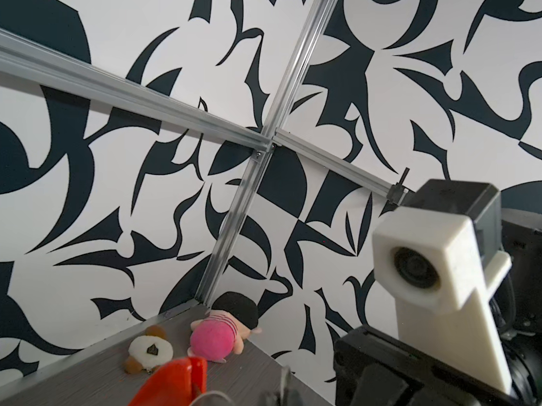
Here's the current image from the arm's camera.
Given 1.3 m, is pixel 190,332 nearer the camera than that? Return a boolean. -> true
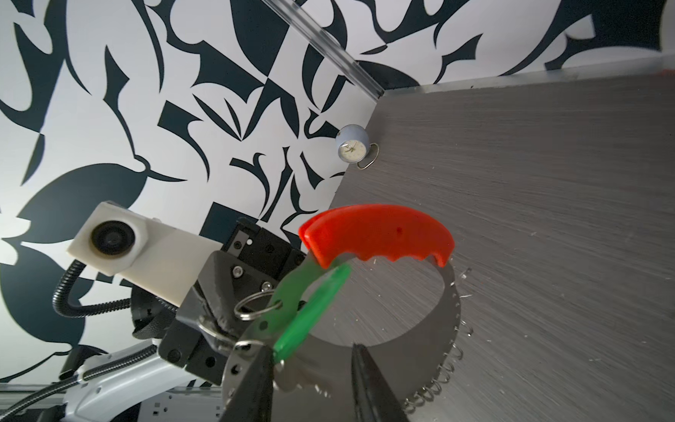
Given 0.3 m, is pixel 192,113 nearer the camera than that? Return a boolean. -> false
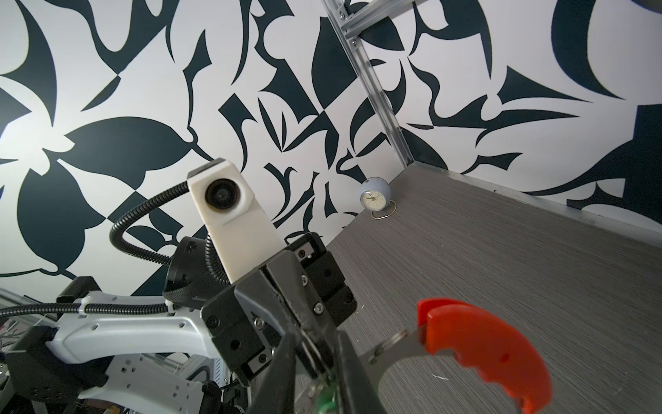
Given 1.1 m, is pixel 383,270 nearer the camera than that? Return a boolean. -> true
